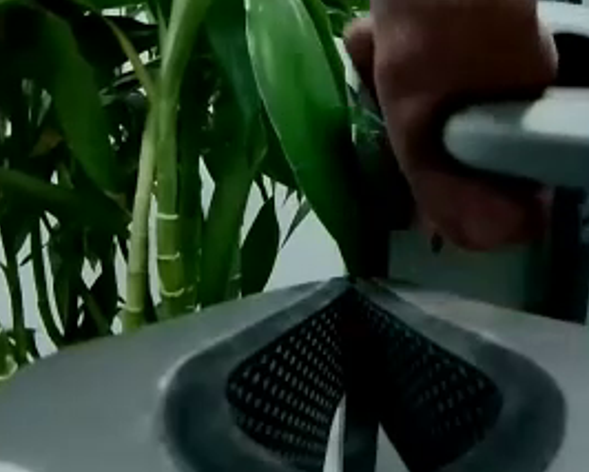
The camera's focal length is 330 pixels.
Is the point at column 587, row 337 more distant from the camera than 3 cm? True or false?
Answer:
true
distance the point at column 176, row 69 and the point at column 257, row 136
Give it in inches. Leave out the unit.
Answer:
2.3
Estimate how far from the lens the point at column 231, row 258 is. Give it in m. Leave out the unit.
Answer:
0.217
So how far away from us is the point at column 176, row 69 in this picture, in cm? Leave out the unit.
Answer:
16.4
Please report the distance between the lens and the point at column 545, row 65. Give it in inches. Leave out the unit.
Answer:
3.0
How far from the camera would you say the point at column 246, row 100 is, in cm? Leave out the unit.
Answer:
17.0
